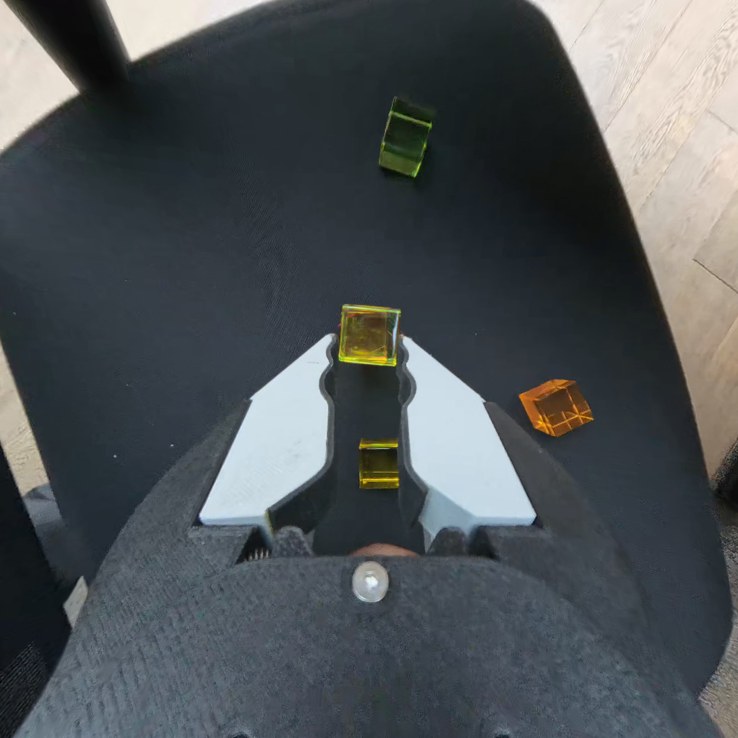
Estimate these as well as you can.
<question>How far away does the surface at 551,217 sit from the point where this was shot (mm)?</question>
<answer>About 204 mm.</answer>
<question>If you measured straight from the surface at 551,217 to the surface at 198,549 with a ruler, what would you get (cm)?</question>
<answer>About 25.0 cm.</answer>
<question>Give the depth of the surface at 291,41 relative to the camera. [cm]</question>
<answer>About 18.3 cm.</answer>
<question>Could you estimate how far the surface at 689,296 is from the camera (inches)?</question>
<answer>About 27.8 in.</answer>
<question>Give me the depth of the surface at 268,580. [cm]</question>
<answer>About 5.0 cm.</answer>
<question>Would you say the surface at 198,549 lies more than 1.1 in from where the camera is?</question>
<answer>Yep.</answer>
